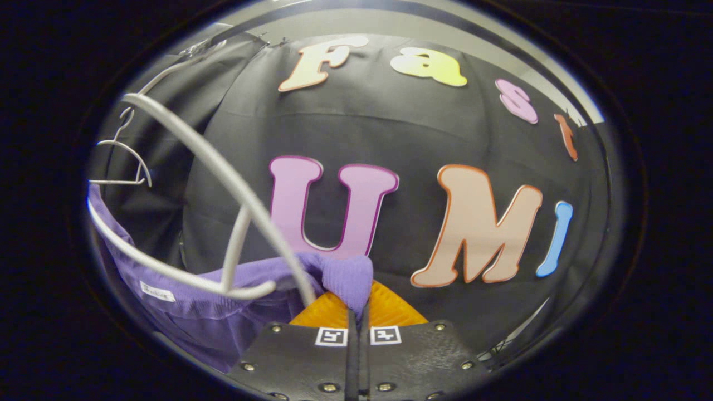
What's the additional depth of pixel (259, 100) compared with pixel (408, 211)? A rough figure will do. Say it as you would aloud.
Answer:
six centimetres
What's the additional depth of pixel (311, 82) compared with pixel (418, 296)? A rough figure will do. Say it as you would aloud.
Answer:
five centimetres
Checking: how far is pixel (381, 258) from my camera right now? A rough figure will do. Say it as you would aloud.
Answer:
thirty-four centimetres
Tell me how far it is between pixel (311, 82) and pixel (462, 196). A rough figure will do. Say it as you would aloud.
Answer:
fifty-two centimetres
